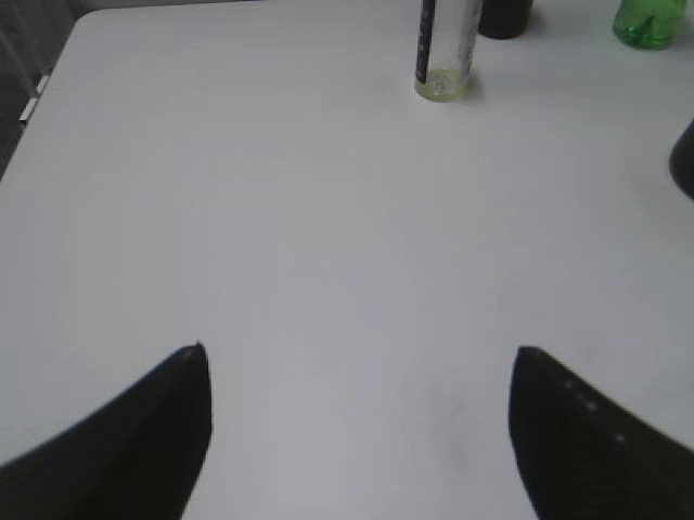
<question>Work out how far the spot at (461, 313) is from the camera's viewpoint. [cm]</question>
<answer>Somewhere near 33.6 cm.</answer>
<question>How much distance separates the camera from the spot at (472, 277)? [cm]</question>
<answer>Roughly 35.1 cm from the viewpoint.</answer>
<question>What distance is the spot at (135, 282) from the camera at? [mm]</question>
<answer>It's about 367 mm away.</answer>
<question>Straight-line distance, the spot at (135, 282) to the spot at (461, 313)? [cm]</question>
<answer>Roughly 22.1 cm in a straight line.</answer>
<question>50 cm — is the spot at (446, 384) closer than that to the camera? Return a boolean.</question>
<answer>True</answer>
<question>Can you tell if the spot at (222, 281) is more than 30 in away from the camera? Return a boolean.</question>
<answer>False</answer>
